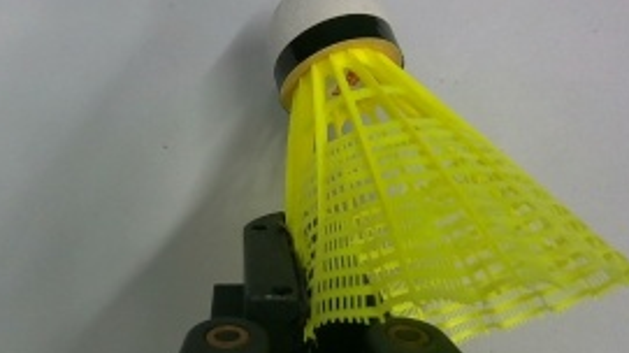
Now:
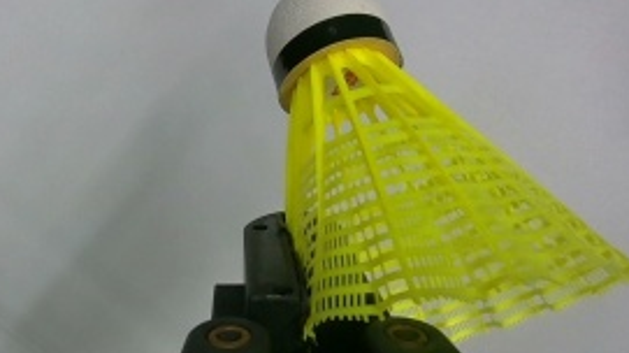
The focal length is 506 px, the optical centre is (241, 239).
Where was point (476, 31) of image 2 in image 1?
[464, 29]
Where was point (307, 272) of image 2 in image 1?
on the gripper
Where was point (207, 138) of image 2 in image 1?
out of view
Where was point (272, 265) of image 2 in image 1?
on the gripper
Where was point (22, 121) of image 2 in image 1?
out of view
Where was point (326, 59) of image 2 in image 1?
moved
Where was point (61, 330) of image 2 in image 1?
out of view
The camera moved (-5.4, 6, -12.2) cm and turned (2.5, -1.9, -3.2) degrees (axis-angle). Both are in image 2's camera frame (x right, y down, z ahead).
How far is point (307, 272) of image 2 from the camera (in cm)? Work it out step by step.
Same point in image 1: it moves with the camera, so can't triangulate
Estimated depth ≈ 8.7 cm
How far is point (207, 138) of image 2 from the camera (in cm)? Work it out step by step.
Same point in image 1: out of view, so can't triangulate
Estimated depth ≈ 25.0 cm
